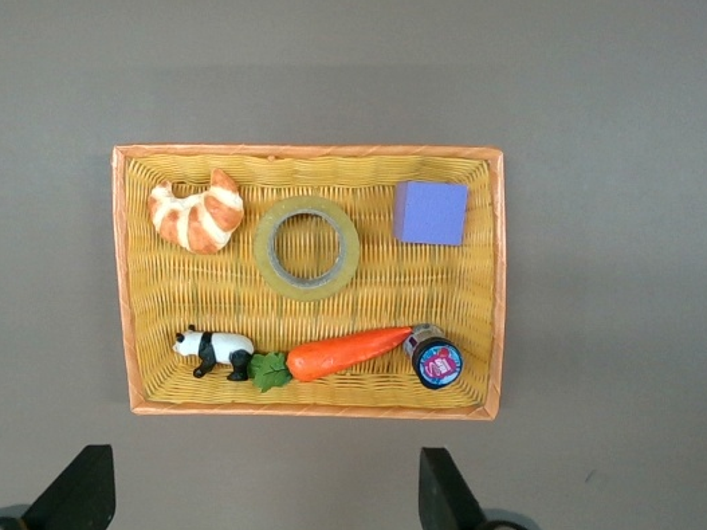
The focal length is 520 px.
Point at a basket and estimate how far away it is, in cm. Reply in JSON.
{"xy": [446, 286], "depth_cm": 59.0}
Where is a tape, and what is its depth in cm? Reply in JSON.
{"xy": [299, 289], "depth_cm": 56.2}
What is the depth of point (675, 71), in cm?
56.2
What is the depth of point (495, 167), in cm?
51.7
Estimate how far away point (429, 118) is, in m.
0.574
